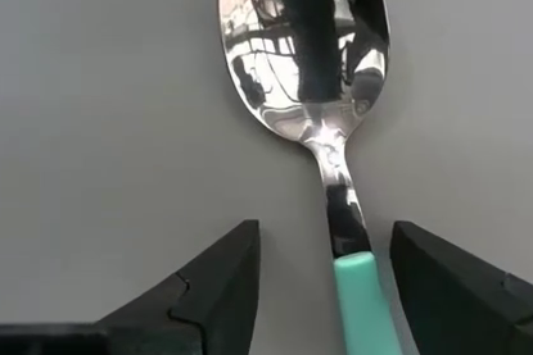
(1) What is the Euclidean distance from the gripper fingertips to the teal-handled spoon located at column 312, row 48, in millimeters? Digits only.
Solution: 49
